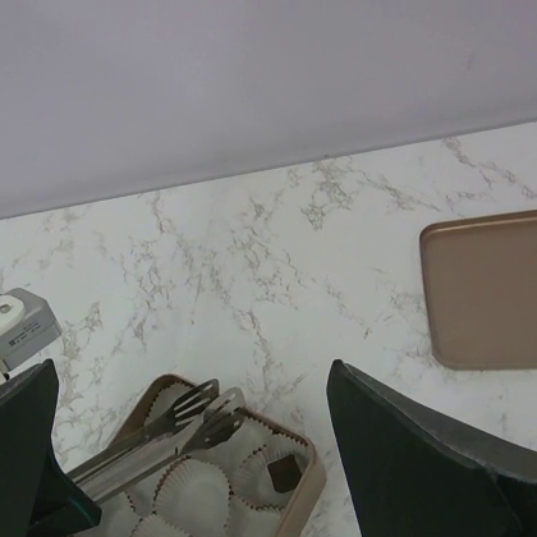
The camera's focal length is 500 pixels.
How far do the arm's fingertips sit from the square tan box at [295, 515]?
About 31.3 centimetres
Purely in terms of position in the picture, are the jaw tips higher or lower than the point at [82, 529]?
Higher
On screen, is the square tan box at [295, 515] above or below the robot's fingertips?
Below
